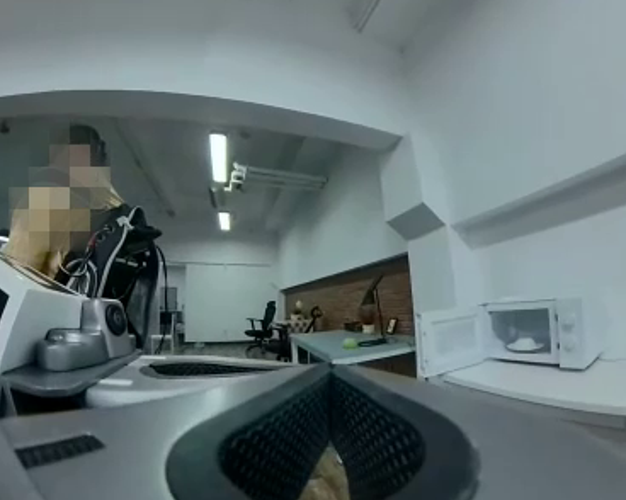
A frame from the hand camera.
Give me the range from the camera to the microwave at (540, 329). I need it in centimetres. That's 86 centimetres.
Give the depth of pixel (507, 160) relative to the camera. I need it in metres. Estimated at 1.02 metres.
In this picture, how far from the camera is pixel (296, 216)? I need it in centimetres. The depth is 520 centimetres.
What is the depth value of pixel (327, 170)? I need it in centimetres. About 367 centimetres.
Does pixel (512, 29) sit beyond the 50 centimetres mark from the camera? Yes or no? Yes.
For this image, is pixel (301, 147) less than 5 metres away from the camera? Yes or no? Yes.
